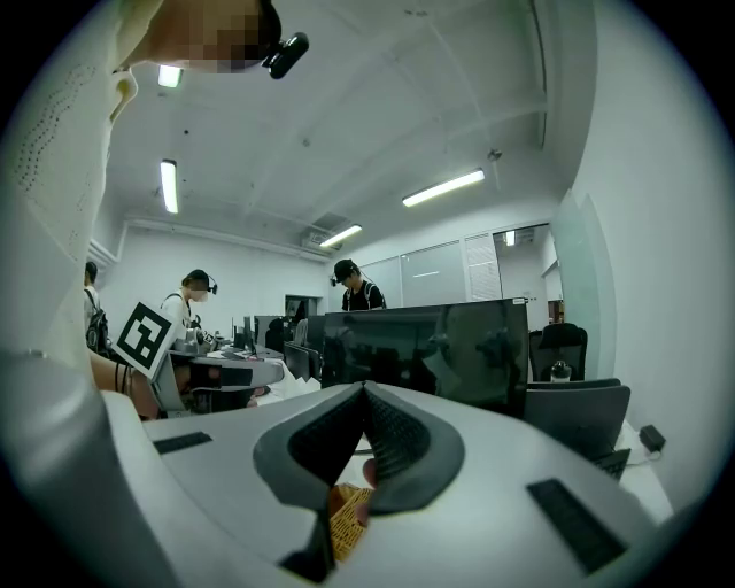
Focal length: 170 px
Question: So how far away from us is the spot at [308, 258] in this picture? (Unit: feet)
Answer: 15 ft

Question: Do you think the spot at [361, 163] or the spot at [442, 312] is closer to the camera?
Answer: the spot at [442, 312]

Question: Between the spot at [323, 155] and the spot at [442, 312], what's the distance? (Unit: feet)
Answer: 10 ft

